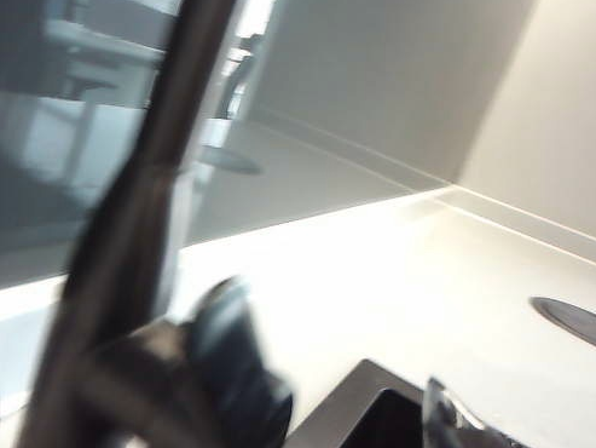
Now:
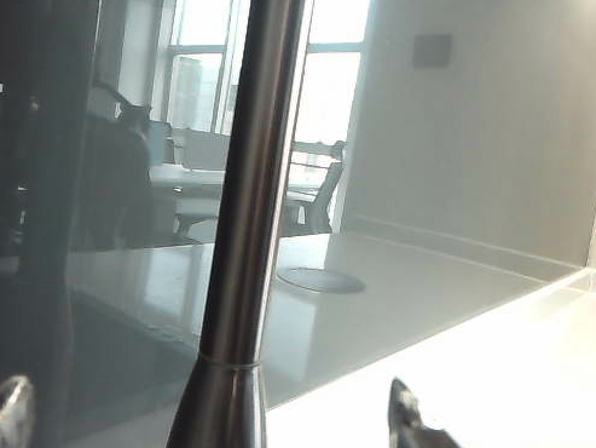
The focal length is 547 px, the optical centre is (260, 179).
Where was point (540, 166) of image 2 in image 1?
[445, 79]
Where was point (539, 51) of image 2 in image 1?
out of view
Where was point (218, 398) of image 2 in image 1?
[140, 200]
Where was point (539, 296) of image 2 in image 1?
[415, 199]
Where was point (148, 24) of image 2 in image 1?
out of view
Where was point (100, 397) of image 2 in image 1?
out of view
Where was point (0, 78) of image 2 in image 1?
out of view
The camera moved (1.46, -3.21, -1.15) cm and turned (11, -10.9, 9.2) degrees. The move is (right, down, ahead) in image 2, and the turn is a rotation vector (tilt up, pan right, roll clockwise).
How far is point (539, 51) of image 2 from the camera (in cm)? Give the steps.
In image 1: out of view, so can't triangulate
Depth ≈ 72.4 cm
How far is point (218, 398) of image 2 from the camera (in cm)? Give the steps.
In image 1: (140, 200)
Lens distortion: small
With the camera's turn undone = (140, 200) rotated by (-11, 10.9, -9.2) degrees = (257, 316)
Disparity in y = 316 - 398 = -82 px
Pixels from centre = 316 - 179 = 137 px
Depth = (focal length * move down - pixels from centre * move ahead) / disparity = (547 * (-3.21) - 137 * (-1.15)) / (-82) = (-1755.87 - (-157.55)) / (-82) = -1598.32 / (-82) = 19.5 cm
